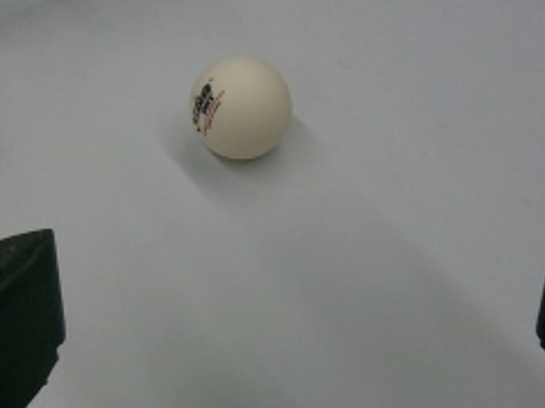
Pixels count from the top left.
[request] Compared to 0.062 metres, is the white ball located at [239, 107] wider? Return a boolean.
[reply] False
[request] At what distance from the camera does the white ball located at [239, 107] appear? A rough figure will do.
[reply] 18 centimetres
